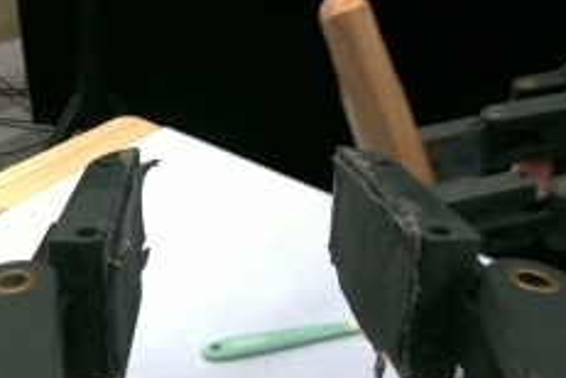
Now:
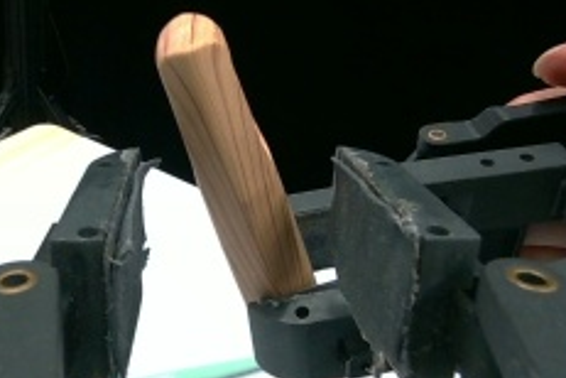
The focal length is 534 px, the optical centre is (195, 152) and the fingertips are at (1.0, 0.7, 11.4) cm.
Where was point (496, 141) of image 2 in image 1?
out of view
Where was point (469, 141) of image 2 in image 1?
[556, 85]
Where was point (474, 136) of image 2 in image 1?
[560, 81]
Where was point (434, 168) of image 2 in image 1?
[527, 105]
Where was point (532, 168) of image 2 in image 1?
out of view
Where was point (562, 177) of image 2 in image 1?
out of view
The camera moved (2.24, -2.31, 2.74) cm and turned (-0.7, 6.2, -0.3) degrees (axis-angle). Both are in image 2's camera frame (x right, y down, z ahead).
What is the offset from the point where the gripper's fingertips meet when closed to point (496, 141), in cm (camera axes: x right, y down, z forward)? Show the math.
Match in image 1: out of view, so can't triangulate
Depth by eye ≈ 15.2 cm
Right of the camera = (x - centre x) * depth / focal length = (496 - 195) * 15.2 / 534 = 8.6 cm
Down from the camera = (y - centre y) * depth / focal length = (141 - 152) * 15.2 / 534 = -0.3 cm
Offset = (right, down, depth) - fingertips = (8.6, -0.3, 15.2) - (1.0, 0.7, 11.4) = (7.6, -1.0, 3.8) cm
Would the fingertips close on that exact spot? no
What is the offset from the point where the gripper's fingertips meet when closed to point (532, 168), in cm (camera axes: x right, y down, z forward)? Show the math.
Match in image 1: out of view, so can't triangulate
Depth by eye ≈ 13.8 cm
Right of the camera = (x - centre x) * depth / focal length = (532 - 195) * 13.8 / 534 = 8.7 cm
Down from the camera = (y - centre y) * depth / focal length = (168 - 152) * 13.8 / 534 = 0.4 cm
Offset = (right, down, depth) - fingertips = (8.7, 0.4, 13.8) - (1.0, 0.7, 11.4) = (7.7, -0.3, 2.4) cm
Would the fingertips close on that exact spot? no
